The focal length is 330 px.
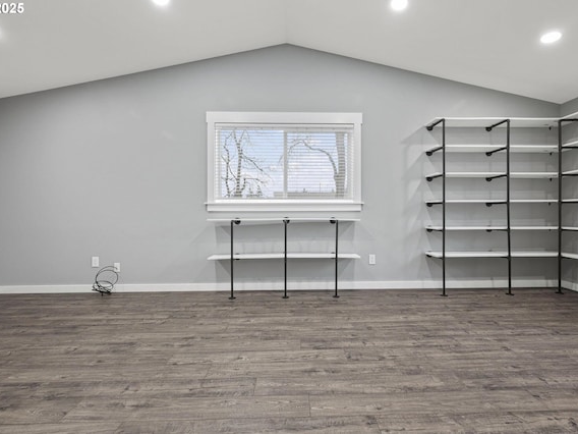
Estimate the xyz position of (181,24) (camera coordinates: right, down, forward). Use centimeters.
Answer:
(-106, -191, 329)

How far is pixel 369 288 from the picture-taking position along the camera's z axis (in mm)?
4028

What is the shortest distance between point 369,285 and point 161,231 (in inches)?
105

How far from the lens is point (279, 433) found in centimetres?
143

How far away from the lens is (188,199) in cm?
406

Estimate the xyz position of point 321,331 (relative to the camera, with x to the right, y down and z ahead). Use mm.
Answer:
(266, 936, 2651)

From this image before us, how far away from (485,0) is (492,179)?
210 cm

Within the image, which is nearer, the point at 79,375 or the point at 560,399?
the point at 560,399

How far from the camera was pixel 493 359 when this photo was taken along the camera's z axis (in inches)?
82.1

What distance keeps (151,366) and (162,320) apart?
0.95m

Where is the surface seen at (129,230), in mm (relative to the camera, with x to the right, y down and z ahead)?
(-1940, 168, 4072)

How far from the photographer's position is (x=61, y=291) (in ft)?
13.3

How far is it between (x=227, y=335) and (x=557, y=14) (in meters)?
3.83

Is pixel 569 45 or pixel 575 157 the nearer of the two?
pixel 569 45

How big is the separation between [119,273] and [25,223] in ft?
4.11

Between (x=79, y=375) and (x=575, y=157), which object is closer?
(x=79, y=375)

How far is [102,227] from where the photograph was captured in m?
4.08

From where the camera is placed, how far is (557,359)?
6.77 ft

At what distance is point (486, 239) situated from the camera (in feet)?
13.2

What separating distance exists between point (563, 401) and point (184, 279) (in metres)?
3.64

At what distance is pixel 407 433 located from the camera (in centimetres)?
141

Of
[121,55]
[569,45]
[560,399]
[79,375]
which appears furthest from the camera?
[121,55]

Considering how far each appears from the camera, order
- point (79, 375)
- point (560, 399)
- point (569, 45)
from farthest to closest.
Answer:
point (569, 45) > point (79, 375) > point (560, 399)
